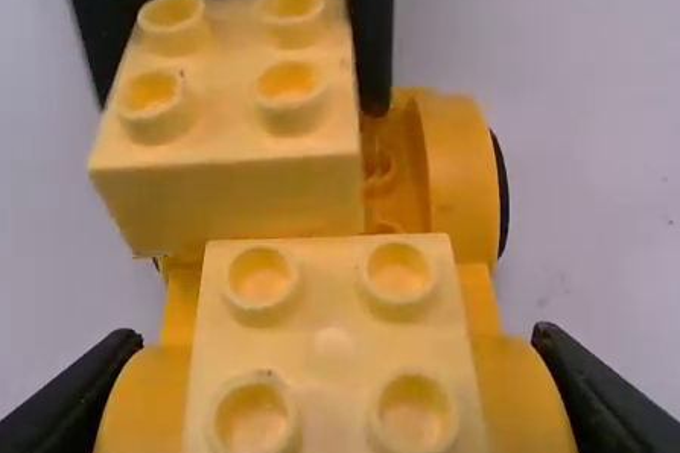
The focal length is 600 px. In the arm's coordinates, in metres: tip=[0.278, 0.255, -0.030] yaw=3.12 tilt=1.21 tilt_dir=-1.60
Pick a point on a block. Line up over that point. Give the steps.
Block: pixel (332, 374)
Where the gripper would land: (333, 360)
Error right in the image ≈ -0.001 m
Error up in the image ≈ -0.014 m
Image right, in the arm's axes = (cos(yaw), sin(yaw)) = (cos(3.12), sin(3.12)) = (-1.000, 0.022)
Image up, in the arm's axes = (-sin(yaw), cos(yaw)) = (-0.022, -1.000)
Move = error right * image right + error up * image up = -0.001 * (-1.000, 0.022) + (-0.014) * (-0.022, -1.000) = (0.001, 0.014) m
Goal = tip + move = (0.278, 0.255) + (0.001, 0.014) = (0.279, 0.269) m
Distance to move = sqrt(0.001^2 + 0.014^2) = 0.014 m
Lined up before moving (within 0.02 m)? 0.014 < 0.02, so yes
